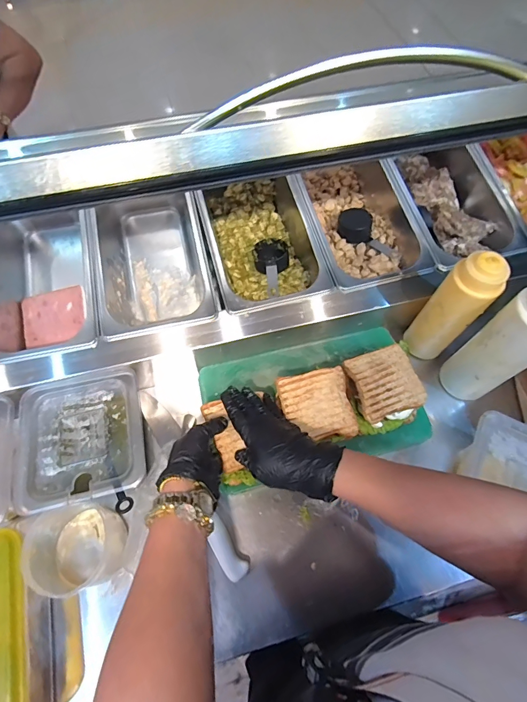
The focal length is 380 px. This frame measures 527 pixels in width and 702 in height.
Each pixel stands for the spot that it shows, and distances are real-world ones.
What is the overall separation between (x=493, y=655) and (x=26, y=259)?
0.810 metres

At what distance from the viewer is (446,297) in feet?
1.750

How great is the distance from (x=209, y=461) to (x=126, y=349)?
274mm

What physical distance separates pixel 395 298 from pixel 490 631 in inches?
17.90

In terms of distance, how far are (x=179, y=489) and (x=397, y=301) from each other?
436 mm

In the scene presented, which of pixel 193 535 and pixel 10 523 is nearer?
pixel 193 535

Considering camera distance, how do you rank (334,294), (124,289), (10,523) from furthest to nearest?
1. (124,289)
2. (334,294)
3. (10,523)

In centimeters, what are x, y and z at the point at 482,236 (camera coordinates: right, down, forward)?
(39.9, -20.9, 68.6)

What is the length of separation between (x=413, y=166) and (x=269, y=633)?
32.53 inches

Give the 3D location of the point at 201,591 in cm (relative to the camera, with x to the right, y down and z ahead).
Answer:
(-5.6, 21.7, 33.9)

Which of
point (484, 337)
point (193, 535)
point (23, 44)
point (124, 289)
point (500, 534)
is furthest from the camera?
point (23, 44)

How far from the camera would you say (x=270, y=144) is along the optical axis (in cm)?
35.4

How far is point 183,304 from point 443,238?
1.633 feet

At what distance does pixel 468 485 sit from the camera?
13.90 inches

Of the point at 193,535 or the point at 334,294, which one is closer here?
the point at 193,535

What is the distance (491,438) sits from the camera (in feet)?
1.687

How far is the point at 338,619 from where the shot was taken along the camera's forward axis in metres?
0.500

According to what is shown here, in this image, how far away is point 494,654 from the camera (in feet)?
0.719

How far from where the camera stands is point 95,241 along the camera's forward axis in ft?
1.973

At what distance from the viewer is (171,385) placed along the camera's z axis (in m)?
0.631

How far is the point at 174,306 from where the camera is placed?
0.674 meters

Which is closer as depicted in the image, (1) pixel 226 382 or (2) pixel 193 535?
(2) pixel 193 535

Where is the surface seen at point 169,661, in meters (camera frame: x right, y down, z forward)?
(-0.069, 0.226, 0.274)
